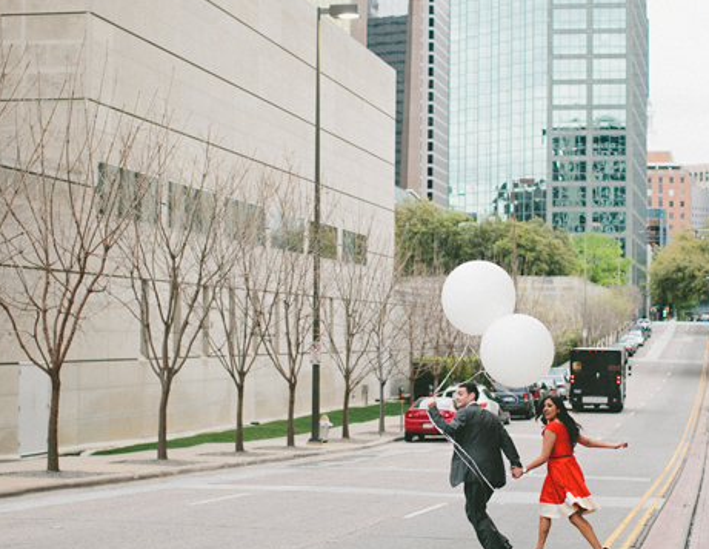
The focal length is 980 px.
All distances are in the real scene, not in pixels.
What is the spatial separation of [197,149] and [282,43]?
8.43m

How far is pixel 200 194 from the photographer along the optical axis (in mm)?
25332

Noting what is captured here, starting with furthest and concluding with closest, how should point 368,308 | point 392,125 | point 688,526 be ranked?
point 392,125
point 368,308
point 688,526

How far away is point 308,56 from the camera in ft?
136

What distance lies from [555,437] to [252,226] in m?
19.0

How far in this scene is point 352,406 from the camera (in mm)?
49821

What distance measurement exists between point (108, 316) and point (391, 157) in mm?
26535

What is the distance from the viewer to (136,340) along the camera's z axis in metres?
29.9

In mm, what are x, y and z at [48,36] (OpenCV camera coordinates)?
(-8127, -6334, 27282)

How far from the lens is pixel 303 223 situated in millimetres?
31255

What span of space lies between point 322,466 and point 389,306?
14.4m

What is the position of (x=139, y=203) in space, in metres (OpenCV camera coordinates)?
(-4.83, -1.58, 22.65)

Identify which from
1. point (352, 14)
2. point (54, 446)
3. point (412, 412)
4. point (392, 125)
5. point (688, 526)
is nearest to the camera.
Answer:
point (688, 526)

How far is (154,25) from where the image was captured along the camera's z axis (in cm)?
3039

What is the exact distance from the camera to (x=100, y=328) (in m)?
28.2

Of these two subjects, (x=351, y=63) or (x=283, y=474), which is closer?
(x=283, y=474)

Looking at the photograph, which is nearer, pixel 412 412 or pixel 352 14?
pixel 352 14

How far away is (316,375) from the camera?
92.8 ft

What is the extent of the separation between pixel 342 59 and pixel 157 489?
3134cm

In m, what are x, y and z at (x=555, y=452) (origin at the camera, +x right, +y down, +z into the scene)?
(1.98, 1.76, 9.47)

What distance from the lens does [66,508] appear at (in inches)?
604

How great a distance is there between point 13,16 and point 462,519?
20040 millimetres

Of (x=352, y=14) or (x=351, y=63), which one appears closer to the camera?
(x=352, y=14)
